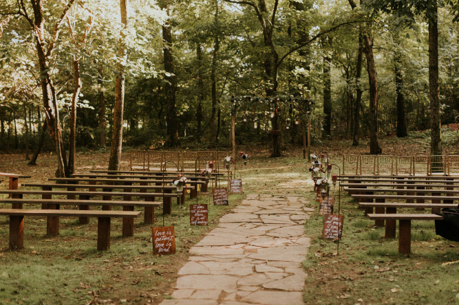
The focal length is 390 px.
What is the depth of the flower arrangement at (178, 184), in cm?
642.6
